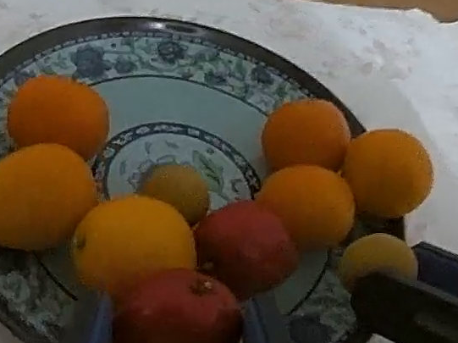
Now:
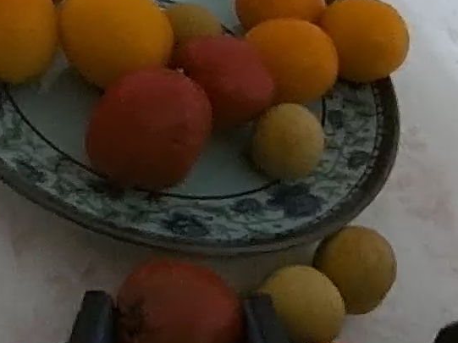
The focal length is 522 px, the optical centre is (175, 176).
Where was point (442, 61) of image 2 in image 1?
[447, 146]
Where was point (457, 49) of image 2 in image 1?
out of view
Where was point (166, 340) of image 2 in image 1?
out of view
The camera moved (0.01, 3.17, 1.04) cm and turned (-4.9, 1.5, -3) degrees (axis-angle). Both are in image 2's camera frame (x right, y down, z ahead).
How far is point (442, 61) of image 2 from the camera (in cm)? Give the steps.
Same point in image 1: (447, 146)
Lens distortion: too large to triangulate
Estimated depth ~ 25.8 cm
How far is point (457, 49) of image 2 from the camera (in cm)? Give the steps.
Same point in image 1: out of view, so can't triangulate
Estimated depth ~ 27.2 cm
